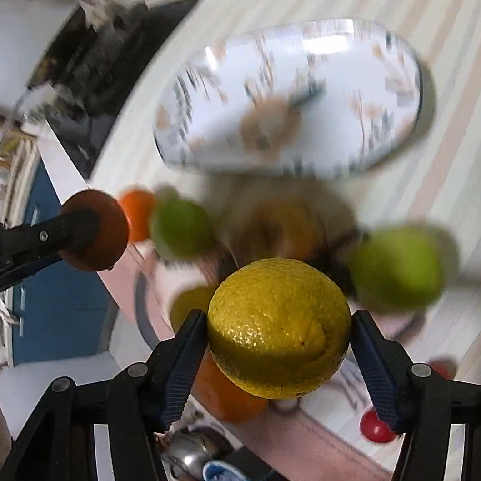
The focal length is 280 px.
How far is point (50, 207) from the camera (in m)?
0.889
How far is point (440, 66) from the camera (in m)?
0.180
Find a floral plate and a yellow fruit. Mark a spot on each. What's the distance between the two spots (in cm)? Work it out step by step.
Floral plate: at (225, 114), depth ≈ 26.4 cm
Yellow fruit: at (278, 328), depth ≈ 9.3 cm
Gap in the image plane ≈ 16.9 cm
Depth gap = 26.4 - 9.3 = 17.1 cm
Total distance = sqrt(gap in the image plane^2 + depth gap^2) = sqrt(16.9^2 + 17.1^2) = 24.0 cm
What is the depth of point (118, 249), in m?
0.160
